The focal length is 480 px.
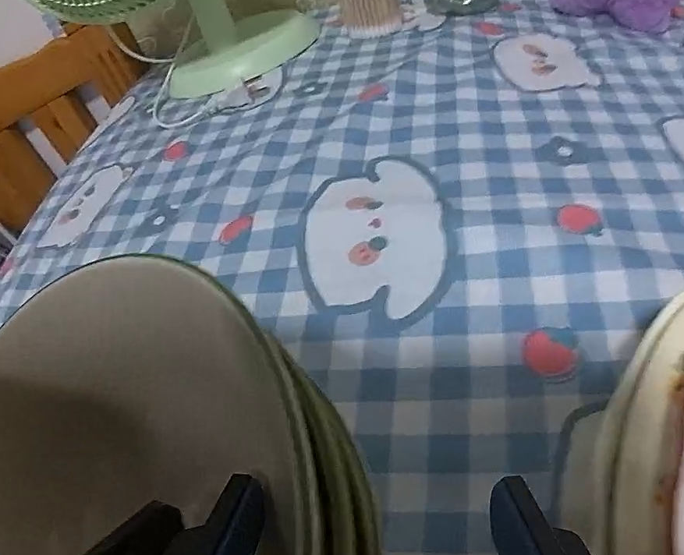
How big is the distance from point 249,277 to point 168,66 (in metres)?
0.433

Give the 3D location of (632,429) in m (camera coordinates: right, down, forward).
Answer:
(0.081, 0.040, 0.112)

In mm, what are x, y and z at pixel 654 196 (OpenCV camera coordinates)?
(164, -51, 216)

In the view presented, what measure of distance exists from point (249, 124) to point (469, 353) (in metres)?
0.265

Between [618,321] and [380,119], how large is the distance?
0.674 feet

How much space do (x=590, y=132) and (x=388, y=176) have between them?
5.13 inches

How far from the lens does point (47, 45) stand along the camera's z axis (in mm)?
545

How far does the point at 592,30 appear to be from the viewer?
13.95 inches

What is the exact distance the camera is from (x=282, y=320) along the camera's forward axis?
0.736ft

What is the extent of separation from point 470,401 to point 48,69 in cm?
72.5

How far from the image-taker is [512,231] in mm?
222

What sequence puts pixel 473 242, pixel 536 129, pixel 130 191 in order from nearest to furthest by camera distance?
pixel 473 242 → pixel 536 129 → pixel 130 191

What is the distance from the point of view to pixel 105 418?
151mm

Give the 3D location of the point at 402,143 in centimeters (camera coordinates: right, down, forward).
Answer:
(3.6, -8.5, 29.2)

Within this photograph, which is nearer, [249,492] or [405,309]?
[249,492]

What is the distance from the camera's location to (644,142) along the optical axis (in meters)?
0.246

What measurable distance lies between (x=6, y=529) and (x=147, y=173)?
297 mm

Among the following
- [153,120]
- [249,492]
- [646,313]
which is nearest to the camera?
[249,492]

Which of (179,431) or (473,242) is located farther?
(473,242)

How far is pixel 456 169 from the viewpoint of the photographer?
263 mm

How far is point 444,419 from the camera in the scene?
17.2cm

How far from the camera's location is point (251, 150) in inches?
13.08
